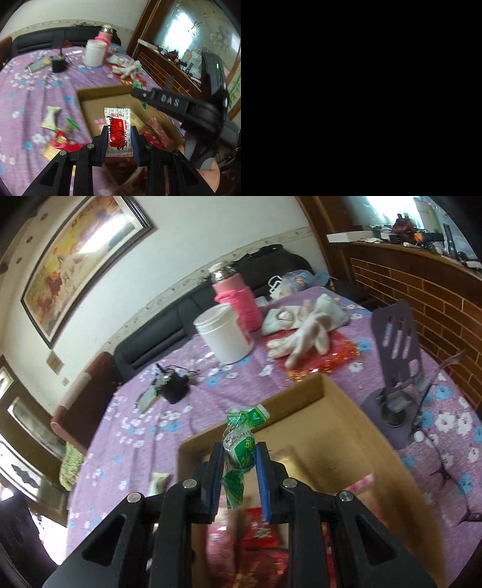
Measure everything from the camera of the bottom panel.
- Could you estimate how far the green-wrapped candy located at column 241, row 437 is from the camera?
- Estimated at 11.6 cm.
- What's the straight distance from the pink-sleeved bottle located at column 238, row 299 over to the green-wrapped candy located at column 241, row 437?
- ~34.9 cm
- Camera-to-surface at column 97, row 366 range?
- I'd estimate 136.2 cm.
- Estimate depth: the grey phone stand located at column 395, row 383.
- 11.5 cm or so.
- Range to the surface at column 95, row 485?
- Its depth is about 32.7 cm.
